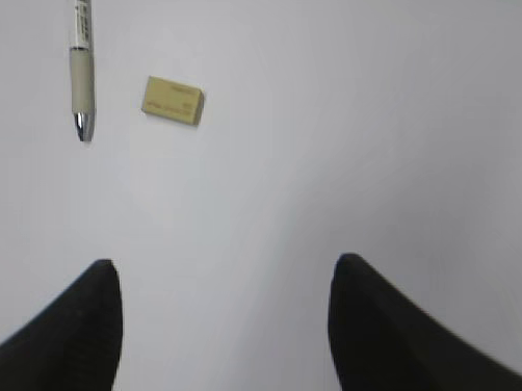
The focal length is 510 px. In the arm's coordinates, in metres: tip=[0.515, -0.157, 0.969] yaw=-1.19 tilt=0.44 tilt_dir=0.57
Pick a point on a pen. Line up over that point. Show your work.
Pen: at (80, 62)
Where the gripper would land: (247, 233)
Error right in the image ≈ -0.099 m
Error up in the image ≈ 0.101 m
Image right, in the arm's axes = (cos(yaw), sin(yaw)) = (cos(-1.19), sin(-1.19)) = (0.372, -0.928)
Image up, in the arm's axes = (-sin(yaw), cos(yaw)) = (0.928, 0.372)
Move = error right × image right + error up × image up = -0.099 × (0.372, -0.928) + 0.101 × (0.928, 0.372) = (0.057, 0.129) m
Target = tip + move = (0.515, -0.157) + (0.057, 0.129) = (0.572, -0.028) m
Length of the move = √(0.057² + 0.129²) = 0.141 m
Lined up to begin with (within 0.02 m)? 0.141 ≥ 0.02, so no
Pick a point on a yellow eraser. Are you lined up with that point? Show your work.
Yellow eraser: at (168, 99)
Where the gripper would land: (247, 233)
Error right in the image ≈ -0.046 m
Error up in the image ≈ 0.079 m
Image right, in the arm's axes = (cos(yaw), sin(yaw)) = (cos(-1.19), sin(-1.19)) = (0.372, -0.928)
Image up, in the arm's axes = (-sin(yaw), cos(yaw)) = (0.928, 0.372)
Move = error right × image right + error up × image up = -0.046 × (0.372, -0.928) + 0.079 × (0.928, 0.372) = (0.056, 0.072) m
Target = tip + move = (0.515, -0.157) + (0.056, 0.072) = (0.571, -0.085) m
Length of the move = √(0.056² + 0.072²) = 0.091 m
Lined up (within 0.02 m)? 0.091 ≥ 0.02, so no
